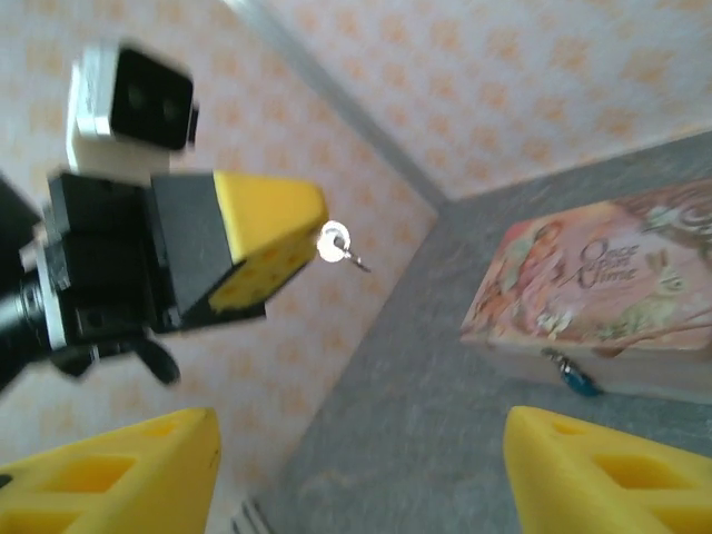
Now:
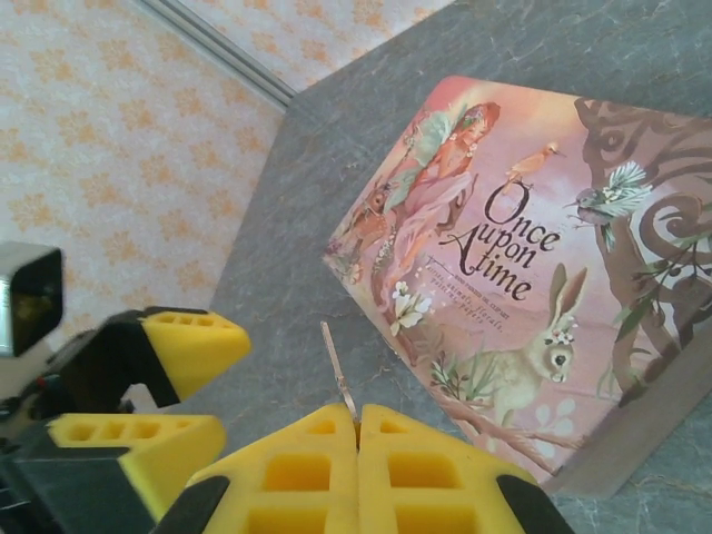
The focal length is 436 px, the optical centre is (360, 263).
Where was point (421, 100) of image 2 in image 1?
hidden
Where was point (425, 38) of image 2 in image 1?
[588, 180]
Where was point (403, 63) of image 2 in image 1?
[564, 198]
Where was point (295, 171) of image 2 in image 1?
[444, 269]
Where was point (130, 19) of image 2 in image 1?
[335, 129]
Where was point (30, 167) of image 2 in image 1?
hidden
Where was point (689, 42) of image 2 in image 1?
out of view
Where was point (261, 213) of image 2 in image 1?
[407, 298]
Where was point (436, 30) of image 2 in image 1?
[600, 176]
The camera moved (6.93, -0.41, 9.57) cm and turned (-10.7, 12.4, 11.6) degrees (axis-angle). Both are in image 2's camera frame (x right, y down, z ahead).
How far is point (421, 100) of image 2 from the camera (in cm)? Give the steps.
In image 1: hidden, so can't triangulate
Depth ≈ 50.8 cm
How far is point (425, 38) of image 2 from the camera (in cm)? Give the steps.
In image 1: (588, 180)
Lens distortion: small
Without the rotation = (588, 180) rotated by (10.7, -12.4, -11.6) degrees = (461, 67)
Parallax in x = 461 - 425 = 36 px
Pixels from centre = 461 - 360 = 101 px
Depth = (focal length * move right - pixels from centre * move ahead) / parallax = (436 * 6.93 - 101 * 9.57) / 36 = (3021.48 - 966.57) / 36 = 2054.91 / 36 = 57.1 cm
